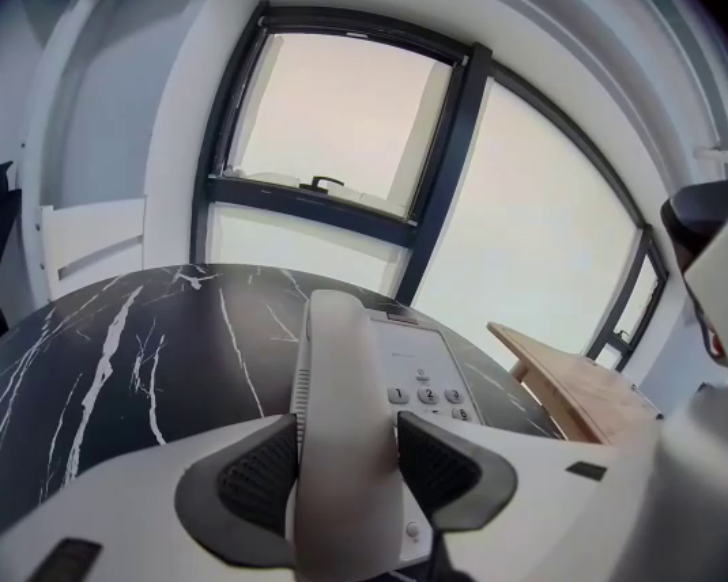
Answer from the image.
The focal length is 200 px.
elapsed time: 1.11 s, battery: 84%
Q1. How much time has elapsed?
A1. 1.11 s

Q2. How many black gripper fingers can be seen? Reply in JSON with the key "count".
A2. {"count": 2}

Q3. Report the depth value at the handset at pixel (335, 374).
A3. Close to 98 millimetres.

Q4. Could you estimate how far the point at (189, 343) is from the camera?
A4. It's 179 millimetres away.

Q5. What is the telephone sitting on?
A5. A black table with white marble veins

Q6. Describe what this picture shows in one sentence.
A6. A gripper is positioned around the handset of a white telephone on a black marble-patterned table, with dark-framed windows behind it.

